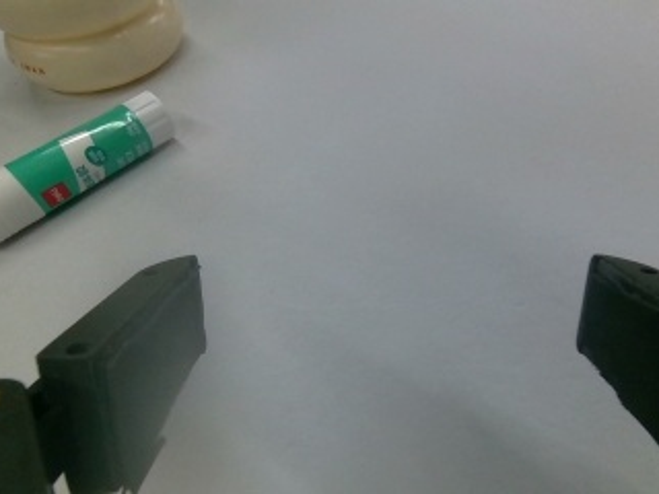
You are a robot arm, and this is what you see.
closest to lens, the point at (649, 468) or the point at (93, 75): point at (649, 468)
the point at (489, 161) distance from lens (cm): 20.0
sensor-to-point at (575, 91) distance (cm): 22.6
camera range to the point at (557, 385) (cm): 13.5
the point at (108, 52) distance from viewpoint (cm): 25.2
